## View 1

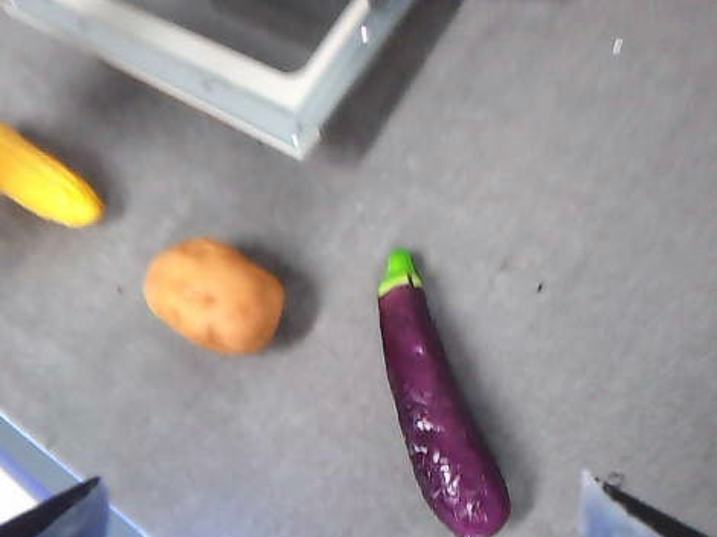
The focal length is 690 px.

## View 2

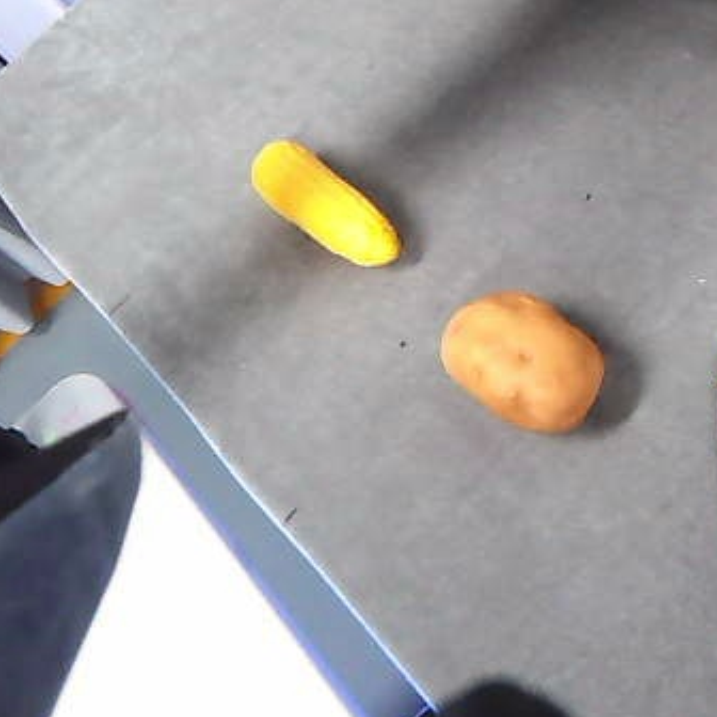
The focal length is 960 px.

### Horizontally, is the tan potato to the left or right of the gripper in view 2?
right

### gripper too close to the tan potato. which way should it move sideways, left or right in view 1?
right

